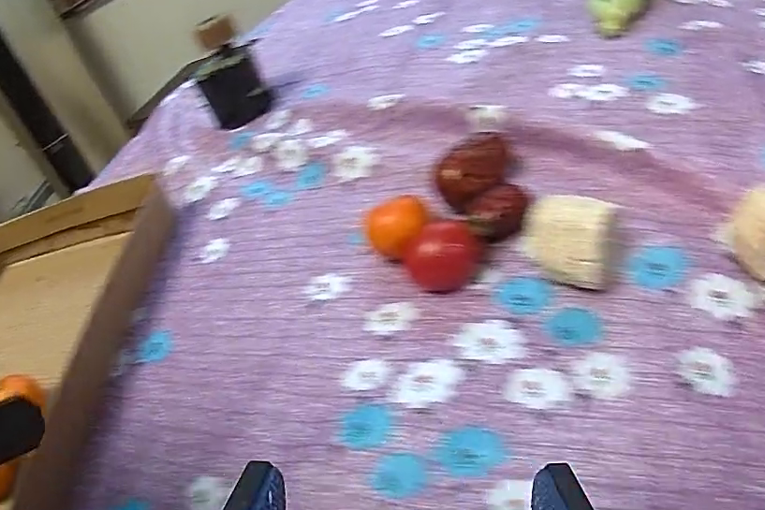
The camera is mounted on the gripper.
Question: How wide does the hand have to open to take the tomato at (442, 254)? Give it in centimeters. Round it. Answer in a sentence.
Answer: It measures about 3 cm.

